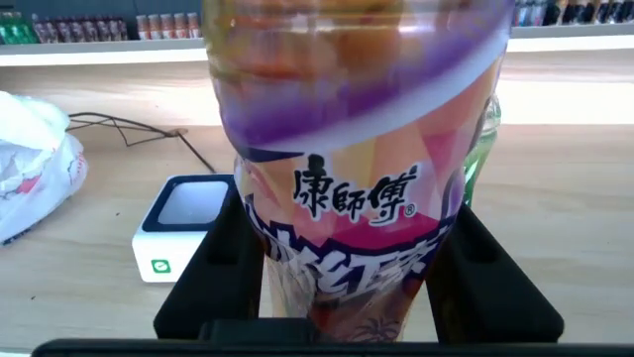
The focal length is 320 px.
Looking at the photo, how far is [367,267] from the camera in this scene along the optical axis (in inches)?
3.08

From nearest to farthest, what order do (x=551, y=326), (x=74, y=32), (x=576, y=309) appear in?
(x=551, y=326)
(x=576, y=309)
(x=74, y=32)

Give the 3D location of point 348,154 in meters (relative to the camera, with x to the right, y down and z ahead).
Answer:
(0.006, -0.005, 0.061)

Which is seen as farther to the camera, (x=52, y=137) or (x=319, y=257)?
(x=52, y=137)

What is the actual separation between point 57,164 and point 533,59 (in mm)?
745

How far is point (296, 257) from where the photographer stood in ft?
0.261

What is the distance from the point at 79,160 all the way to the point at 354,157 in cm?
54.4

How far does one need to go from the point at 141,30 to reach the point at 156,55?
151.3 cm

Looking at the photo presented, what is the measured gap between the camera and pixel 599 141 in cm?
55.1

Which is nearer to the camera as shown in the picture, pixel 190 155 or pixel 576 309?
pixel 576 309

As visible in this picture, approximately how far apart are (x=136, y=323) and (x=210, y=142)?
38.9cm

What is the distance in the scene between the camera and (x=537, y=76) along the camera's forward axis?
1.812 ft

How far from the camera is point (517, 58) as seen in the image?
538 mm

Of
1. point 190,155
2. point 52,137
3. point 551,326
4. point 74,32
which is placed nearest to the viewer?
point 551,326

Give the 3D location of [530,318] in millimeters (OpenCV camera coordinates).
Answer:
(45, 29, 68)

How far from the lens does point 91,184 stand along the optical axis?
1.704 ft

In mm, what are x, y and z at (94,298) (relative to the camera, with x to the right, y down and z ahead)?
(-227, 122, 332)

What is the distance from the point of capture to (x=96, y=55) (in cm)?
55.9

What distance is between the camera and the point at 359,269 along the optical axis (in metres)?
0.078

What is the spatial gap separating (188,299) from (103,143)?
2.322 feet

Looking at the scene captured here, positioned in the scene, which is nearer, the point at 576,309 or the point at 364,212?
the point at 364,212

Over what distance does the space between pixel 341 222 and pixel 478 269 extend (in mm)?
38

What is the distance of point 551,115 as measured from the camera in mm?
588
